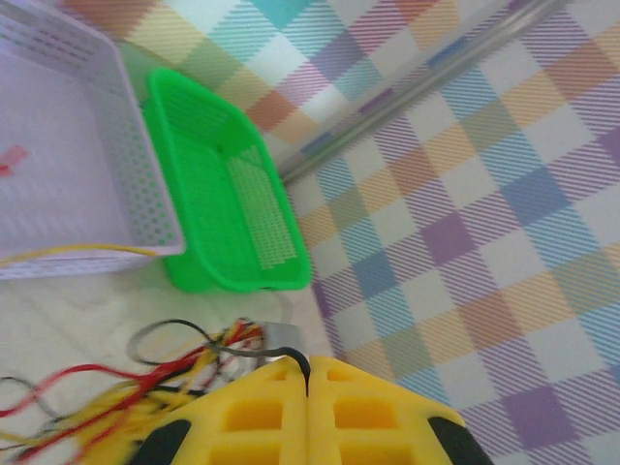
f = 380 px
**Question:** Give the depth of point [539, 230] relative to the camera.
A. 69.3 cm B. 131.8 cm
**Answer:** A

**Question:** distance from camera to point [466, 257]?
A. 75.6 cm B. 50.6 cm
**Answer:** A

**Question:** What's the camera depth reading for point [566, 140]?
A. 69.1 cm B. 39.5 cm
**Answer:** A

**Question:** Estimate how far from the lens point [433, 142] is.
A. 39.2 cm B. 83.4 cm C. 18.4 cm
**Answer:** B

